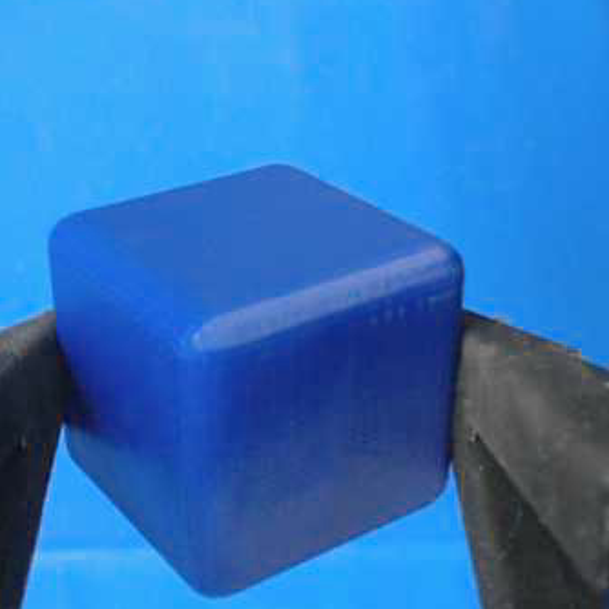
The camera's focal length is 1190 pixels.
### Can the hand, opened 5 inches, get around the cube near (258, 371)?
Yep.

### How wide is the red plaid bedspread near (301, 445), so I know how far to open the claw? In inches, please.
Can't see any red plaid bedspread.

